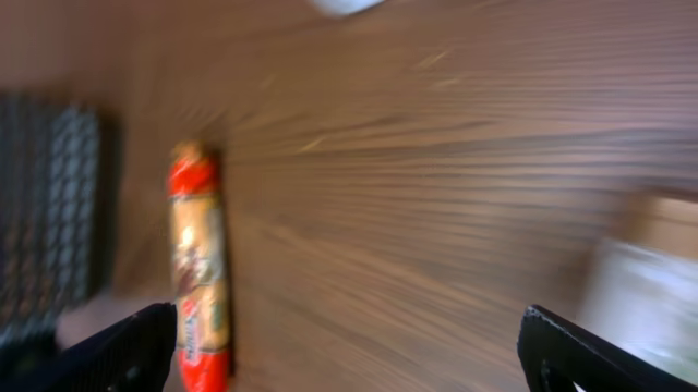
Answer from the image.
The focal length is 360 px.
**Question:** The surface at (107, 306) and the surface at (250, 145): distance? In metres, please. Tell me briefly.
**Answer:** I get 0.481 m.

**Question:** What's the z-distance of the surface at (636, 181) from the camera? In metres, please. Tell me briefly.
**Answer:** 0.203 m from the camera.

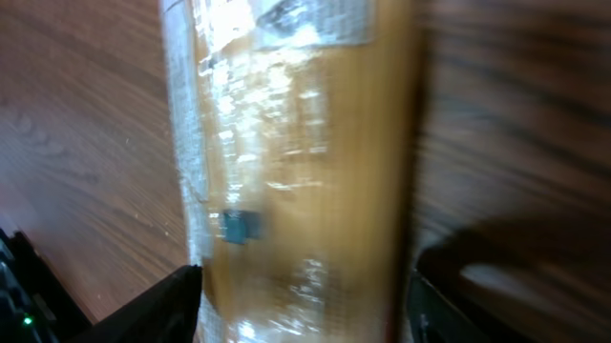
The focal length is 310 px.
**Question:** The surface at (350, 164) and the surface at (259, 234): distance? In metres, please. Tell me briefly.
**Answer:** I get 0.031 m.

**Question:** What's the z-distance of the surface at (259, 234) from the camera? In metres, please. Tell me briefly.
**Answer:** 0.082 m from the camera.

